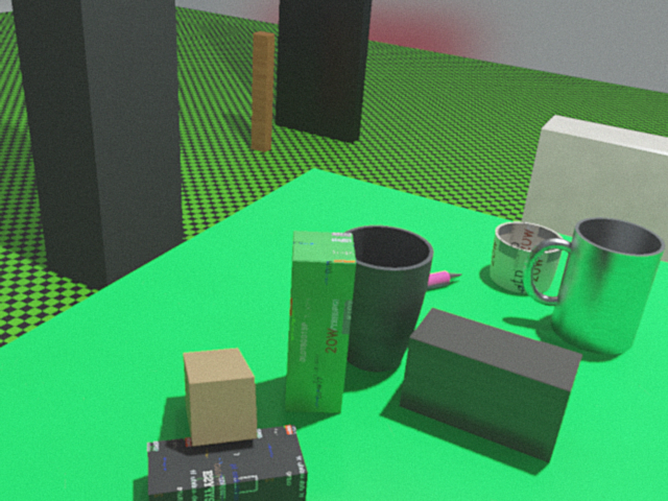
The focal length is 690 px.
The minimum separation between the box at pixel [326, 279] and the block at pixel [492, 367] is 4.7cm.
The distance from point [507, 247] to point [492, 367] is 23.8cm.
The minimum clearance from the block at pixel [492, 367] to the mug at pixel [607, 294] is 11.3cm.
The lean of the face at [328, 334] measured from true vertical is 0°.
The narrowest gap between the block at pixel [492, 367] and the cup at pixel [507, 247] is 18.0cm.
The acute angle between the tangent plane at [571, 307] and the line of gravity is 0°.
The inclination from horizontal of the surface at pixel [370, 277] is 89°.
